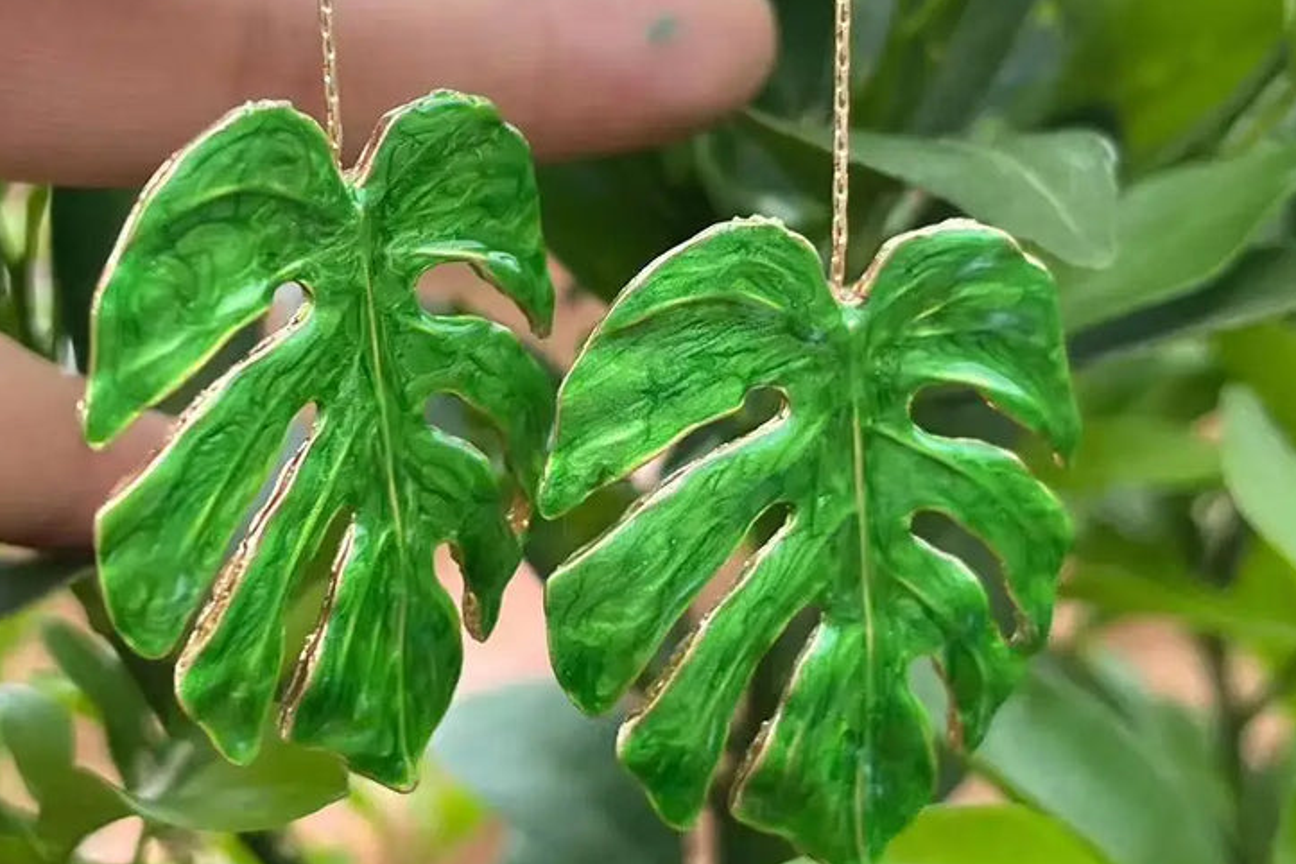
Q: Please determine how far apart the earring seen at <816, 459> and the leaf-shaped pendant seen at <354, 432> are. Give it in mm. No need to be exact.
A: 26mm
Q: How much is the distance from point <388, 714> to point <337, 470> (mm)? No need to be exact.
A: 13mm
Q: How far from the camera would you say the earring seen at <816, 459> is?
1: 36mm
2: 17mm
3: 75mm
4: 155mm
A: 4
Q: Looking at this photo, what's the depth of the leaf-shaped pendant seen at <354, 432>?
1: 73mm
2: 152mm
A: 2
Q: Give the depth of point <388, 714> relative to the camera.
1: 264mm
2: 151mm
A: 2
